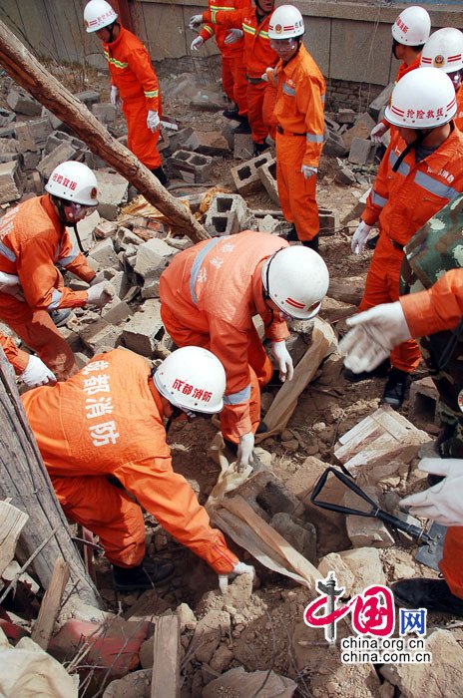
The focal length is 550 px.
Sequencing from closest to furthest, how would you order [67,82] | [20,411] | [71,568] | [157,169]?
[20,411] < [71,568] < [157,169] < [67,82]

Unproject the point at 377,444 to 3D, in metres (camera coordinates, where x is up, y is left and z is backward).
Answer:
(-0.68, -1.04, -3.89)

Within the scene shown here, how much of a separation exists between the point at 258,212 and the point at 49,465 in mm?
4980

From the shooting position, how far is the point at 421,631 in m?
2.83

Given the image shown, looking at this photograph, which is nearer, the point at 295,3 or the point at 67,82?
the point at 295,3

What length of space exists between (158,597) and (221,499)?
2.62 ft

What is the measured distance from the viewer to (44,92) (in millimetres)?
3604

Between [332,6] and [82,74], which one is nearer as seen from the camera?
[332,6]

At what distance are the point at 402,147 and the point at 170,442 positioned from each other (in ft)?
10.0

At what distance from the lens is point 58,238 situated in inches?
176

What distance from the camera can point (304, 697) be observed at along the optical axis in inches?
103

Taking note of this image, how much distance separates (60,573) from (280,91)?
517 cm

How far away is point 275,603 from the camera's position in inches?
125

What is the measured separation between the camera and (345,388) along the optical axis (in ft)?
16.0

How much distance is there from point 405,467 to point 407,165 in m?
2.17

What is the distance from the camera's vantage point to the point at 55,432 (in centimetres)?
312

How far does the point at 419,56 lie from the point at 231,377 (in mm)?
4212

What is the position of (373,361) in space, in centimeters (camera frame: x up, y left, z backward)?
(-6, -68, -261)

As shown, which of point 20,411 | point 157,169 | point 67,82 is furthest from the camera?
point 67,82

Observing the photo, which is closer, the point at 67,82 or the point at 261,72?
the point at 261,72

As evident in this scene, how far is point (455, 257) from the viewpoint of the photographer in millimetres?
2793

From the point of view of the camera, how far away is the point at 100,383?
3.20 m

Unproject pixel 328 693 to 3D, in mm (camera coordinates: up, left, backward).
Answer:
(-1661, -469, -2631)
